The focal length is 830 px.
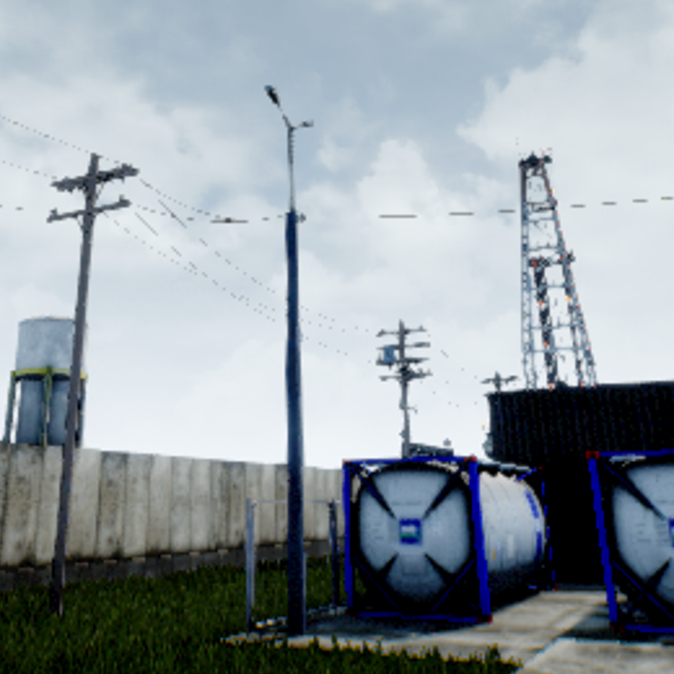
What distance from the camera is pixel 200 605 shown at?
61.5 ft

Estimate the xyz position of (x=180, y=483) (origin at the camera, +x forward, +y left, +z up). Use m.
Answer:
(28.83, 5.33, -4.55)

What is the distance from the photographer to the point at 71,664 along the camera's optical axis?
1158cm

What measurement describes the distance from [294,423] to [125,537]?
39.0 ft

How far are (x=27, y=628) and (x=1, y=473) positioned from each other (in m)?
7.65

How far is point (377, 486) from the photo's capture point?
19.0 metres

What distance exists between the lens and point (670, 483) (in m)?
16.7

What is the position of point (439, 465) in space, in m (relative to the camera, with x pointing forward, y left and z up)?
(18.69, -2.07, -2.48)

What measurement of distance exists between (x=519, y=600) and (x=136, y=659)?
11640 millimetres

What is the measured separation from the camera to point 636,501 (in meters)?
16.9

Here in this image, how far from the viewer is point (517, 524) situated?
20.9m

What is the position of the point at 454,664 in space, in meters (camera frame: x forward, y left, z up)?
(12.06, -1.45, -4.05)

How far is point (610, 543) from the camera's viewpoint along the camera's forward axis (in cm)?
1712

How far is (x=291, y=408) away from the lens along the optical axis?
16.4m

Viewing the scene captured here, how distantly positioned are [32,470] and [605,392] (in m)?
19.6

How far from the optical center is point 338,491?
40635mm

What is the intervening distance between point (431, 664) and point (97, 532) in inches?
596

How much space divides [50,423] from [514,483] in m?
33.6
